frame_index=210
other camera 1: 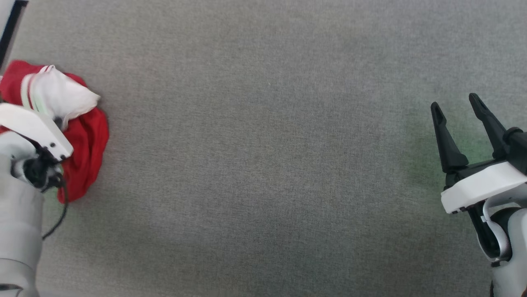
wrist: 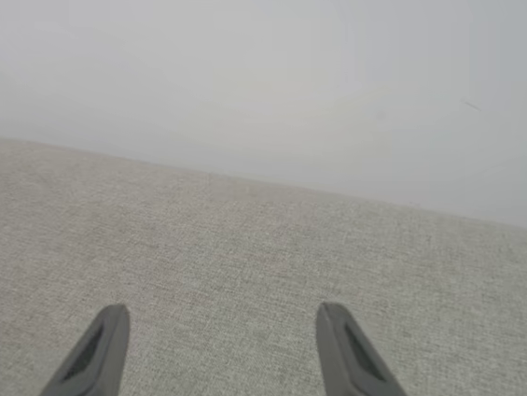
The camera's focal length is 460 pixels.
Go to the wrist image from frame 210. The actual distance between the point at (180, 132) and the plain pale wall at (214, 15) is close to 0.13 metres.
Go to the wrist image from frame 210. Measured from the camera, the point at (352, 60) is 0.43 metres away.
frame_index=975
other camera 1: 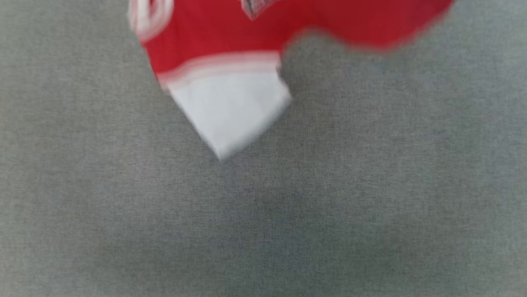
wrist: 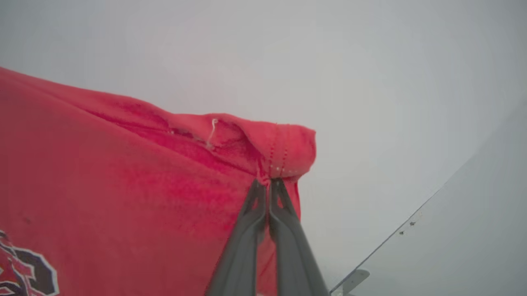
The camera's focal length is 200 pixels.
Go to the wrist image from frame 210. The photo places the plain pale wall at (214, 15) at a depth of 0.44 metres.
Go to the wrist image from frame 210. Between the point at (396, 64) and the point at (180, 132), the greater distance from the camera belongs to the point at (180, 132).
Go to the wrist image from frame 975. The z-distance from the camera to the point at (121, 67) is 0.33 metres.
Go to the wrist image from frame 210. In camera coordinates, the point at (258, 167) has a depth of 0.51 metres.
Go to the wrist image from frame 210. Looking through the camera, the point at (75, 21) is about 0.47 metres away.
